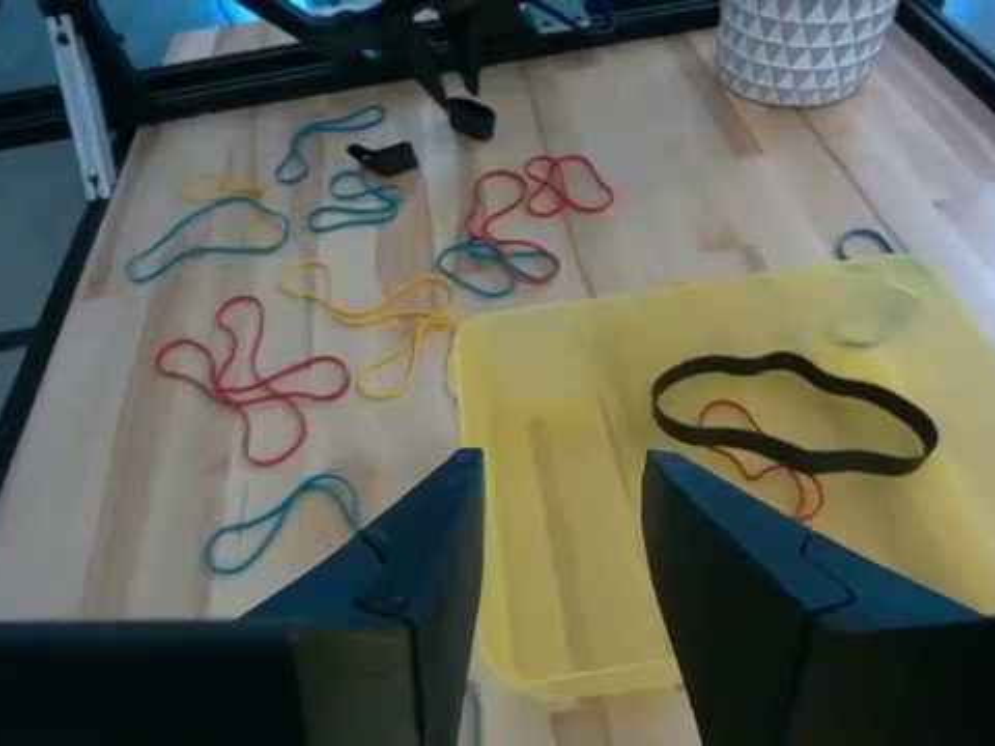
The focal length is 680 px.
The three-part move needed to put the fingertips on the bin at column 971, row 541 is 21.1 cm right, 13.6 cm down and 17.7 cm forward.
